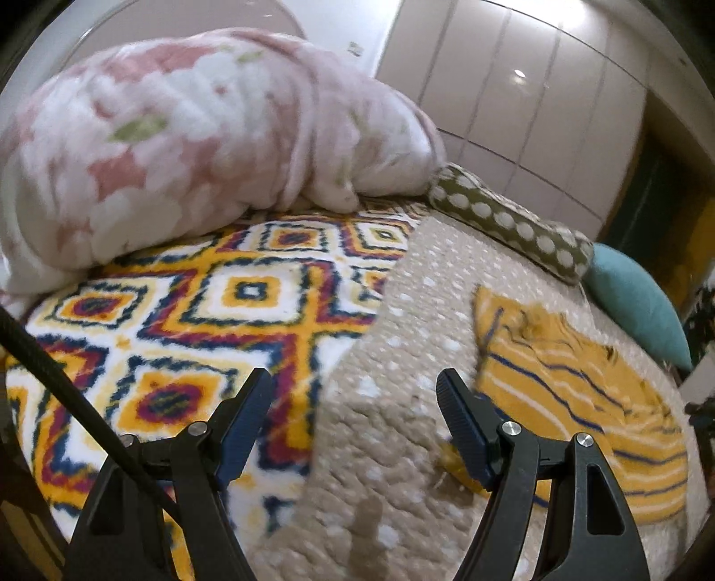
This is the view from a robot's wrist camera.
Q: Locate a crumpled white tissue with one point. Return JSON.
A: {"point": null}
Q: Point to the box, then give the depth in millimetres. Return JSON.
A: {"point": null, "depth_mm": null}
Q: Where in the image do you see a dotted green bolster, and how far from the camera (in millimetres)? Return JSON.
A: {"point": [514, 224], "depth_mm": 489}
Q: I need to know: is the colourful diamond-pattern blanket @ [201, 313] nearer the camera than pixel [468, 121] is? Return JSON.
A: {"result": true}
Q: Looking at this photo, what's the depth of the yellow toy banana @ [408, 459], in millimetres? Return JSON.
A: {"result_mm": null}
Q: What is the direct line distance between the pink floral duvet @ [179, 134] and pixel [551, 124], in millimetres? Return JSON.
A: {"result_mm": 2260}
